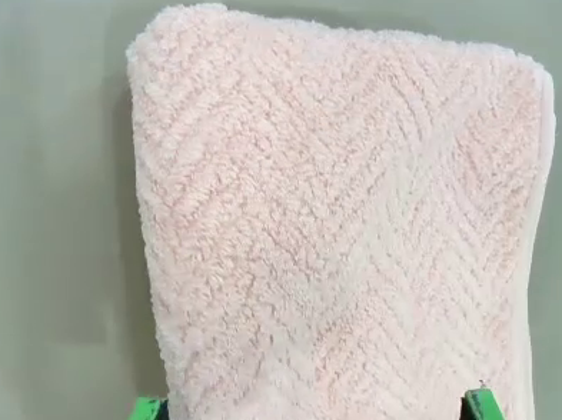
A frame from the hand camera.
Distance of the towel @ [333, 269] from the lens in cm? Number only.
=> 17.6
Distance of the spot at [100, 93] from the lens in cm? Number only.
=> 19.0
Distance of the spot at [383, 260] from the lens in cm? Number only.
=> 18.4
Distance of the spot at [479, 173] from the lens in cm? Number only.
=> 19.9
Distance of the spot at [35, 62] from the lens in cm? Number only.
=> 17.7
